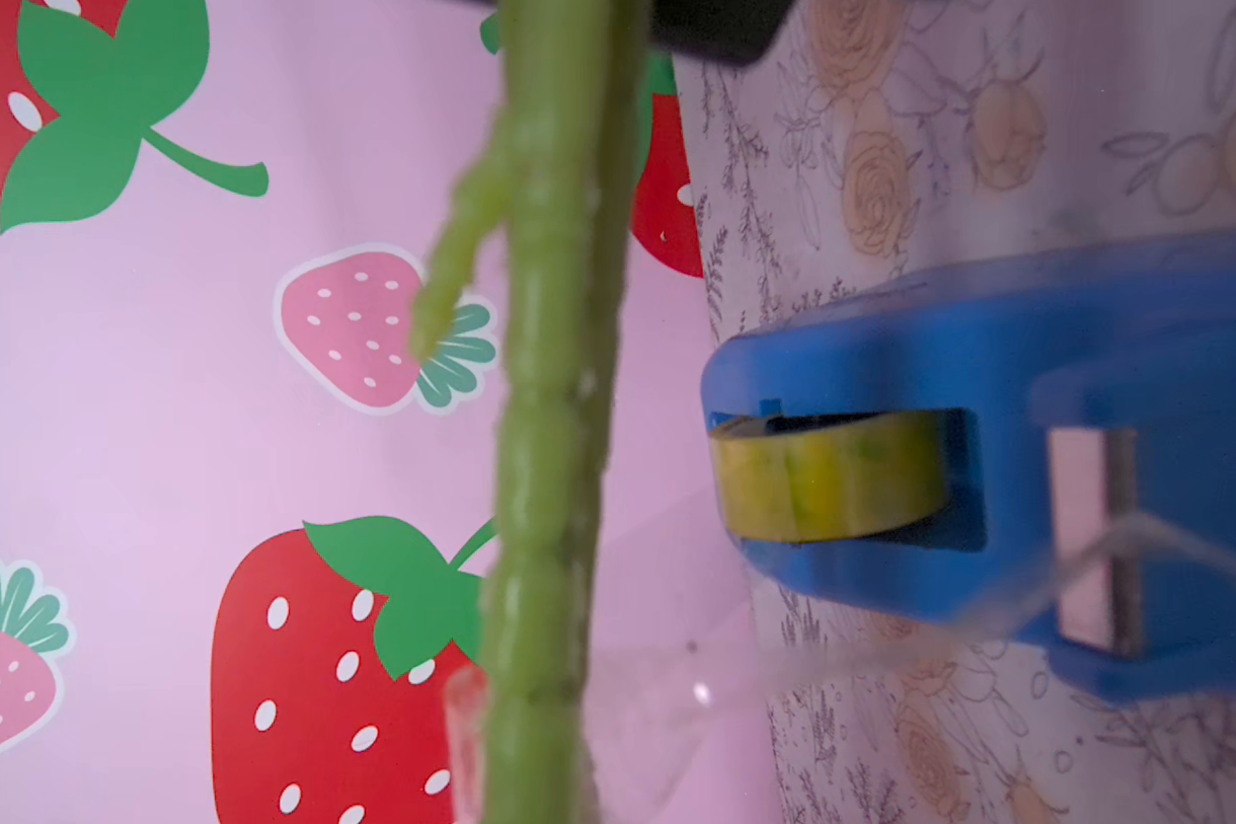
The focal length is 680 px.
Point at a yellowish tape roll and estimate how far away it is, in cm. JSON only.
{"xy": [849, 478], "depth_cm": 11.8}
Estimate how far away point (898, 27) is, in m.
0.139
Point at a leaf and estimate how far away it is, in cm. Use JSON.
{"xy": [72, 170], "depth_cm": 27.8}
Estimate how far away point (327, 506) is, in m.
0.305
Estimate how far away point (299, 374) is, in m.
0.296
